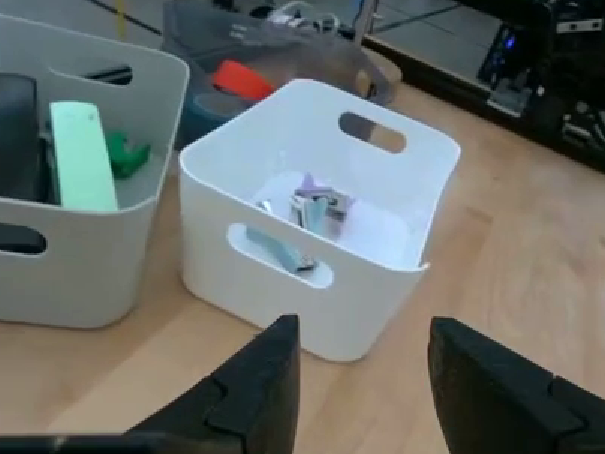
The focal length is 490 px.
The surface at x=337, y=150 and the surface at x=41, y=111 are 0.219 meters apart.
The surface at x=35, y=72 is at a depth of 0.340 meters.
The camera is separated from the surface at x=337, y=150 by 0.397 meters.
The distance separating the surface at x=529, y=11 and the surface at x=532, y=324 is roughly 0.804 meters.
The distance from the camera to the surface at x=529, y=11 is 0.930 meters.
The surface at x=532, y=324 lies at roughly 0.348 meters from the camera.
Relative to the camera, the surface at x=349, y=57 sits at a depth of 0.512 meters.
